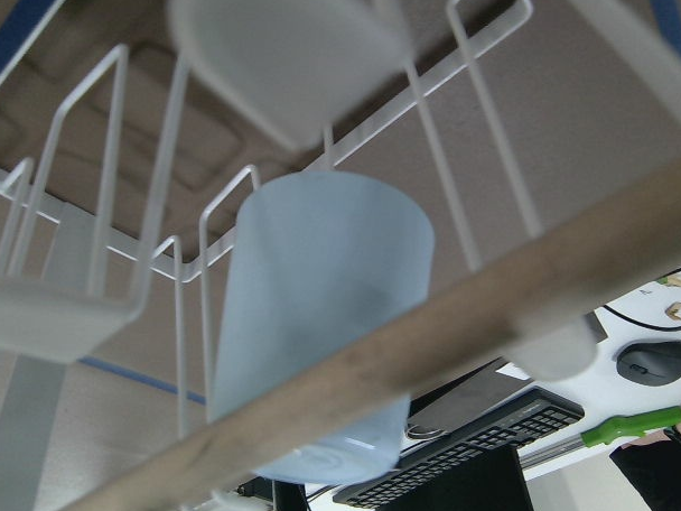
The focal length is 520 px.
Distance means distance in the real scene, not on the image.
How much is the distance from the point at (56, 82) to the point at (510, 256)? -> They're about 8.4in apart.
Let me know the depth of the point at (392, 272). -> I'd estimate 5.9in.
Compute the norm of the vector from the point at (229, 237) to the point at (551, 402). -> I get 24.5in.
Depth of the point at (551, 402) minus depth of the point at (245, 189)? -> The point at (551, 402) is farther by 18.5in.
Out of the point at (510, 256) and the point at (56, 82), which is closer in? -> The point at (510, 256), by the look of it.
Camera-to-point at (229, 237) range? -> Approximately 11.5in.
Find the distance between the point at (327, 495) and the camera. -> Depth: 35.8in.
